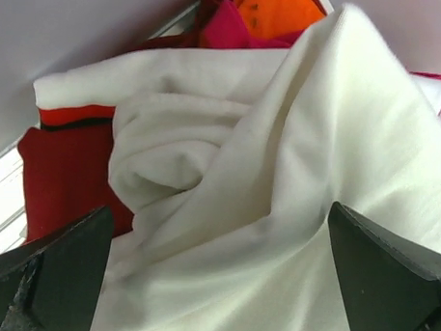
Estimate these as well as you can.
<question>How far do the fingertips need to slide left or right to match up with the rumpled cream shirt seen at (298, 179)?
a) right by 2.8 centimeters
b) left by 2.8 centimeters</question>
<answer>a</answer>
